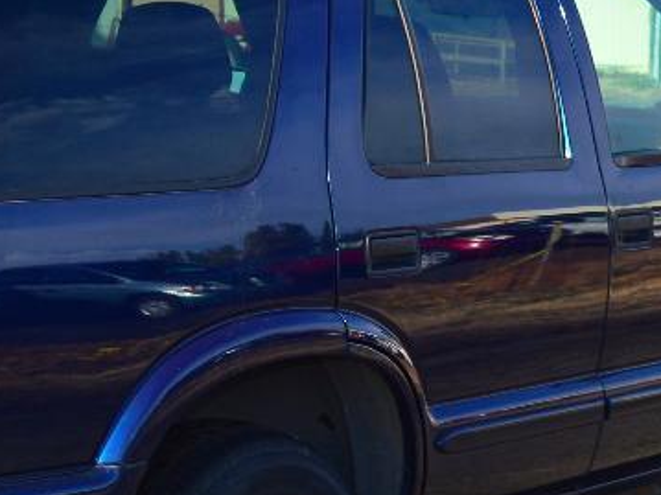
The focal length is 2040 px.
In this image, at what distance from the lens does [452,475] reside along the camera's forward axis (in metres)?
4.93

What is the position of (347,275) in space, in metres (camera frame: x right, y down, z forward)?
(0.04, 0.06, 4.49)

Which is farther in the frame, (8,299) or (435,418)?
(435,418)

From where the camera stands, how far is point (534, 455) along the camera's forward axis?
5198 millimetres

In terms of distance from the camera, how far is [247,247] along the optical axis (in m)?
4.24

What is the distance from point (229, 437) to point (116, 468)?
1.38ft

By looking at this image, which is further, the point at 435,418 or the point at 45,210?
the point at 435,418

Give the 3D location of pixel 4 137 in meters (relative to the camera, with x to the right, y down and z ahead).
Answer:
(-0.61, -0.21, 3.83)

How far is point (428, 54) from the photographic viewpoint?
494cm

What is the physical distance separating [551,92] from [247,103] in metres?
1.19

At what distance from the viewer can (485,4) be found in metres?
5.23

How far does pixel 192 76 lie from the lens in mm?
4275

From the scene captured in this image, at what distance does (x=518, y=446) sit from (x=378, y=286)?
0.76 m

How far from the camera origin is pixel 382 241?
15.1 feet

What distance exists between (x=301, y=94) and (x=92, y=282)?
2.70ft

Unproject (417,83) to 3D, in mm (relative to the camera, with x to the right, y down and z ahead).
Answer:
(199, -381, 4849)

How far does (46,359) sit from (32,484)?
240mm

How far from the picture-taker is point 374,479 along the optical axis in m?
4.82

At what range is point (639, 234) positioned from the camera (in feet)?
17.8

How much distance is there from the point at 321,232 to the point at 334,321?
192 millimetres
